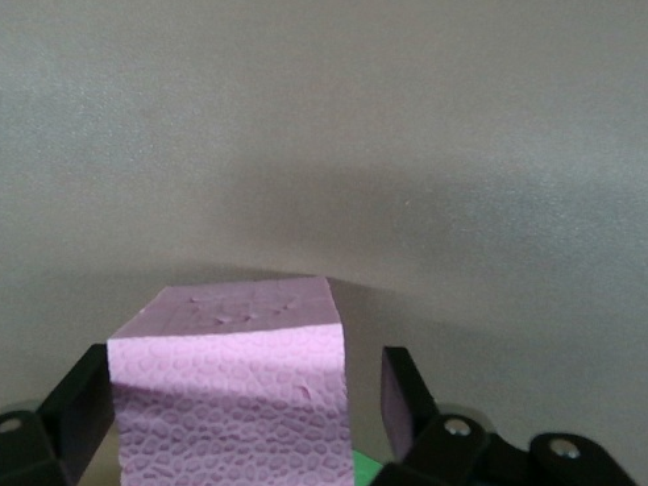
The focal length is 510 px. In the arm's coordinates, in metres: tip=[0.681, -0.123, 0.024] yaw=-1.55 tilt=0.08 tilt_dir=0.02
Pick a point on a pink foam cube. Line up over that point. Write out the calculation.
Pink foam cube: at (231, 393)
Where the gripper would land: (248, 380)
Error right in the picture ≈ -0.002 m
Error up in the picture ≈ 0.011 m (measured in the arm's xy plane; from this camera angle, the point appears below the landing spot)
Picture right, in the arm's axes = (cos(yaw), sin(yaw)) = (cos(-1.55), sin(-1.55)) = (0.021, -1.000)
Picture up, in the arm's axes = (-sin(yaw), cos(yaw)) = (1.000, 0.021)
Move = error right × picture right + error up × picture up = -0.002 × (0.021, -1.000) + 0.011 × (1.000, 0.021) = (0.011, 0.002) m
Goal = tip + move = (0.681, -0.123) + (0.011, 0.002) = (0.692, -0.121) m
Length of the move = √(0.011² + 0.002²) = 0.011 m
Lined up already (within 0.02 m)? 0.011 < 0.02, so yes
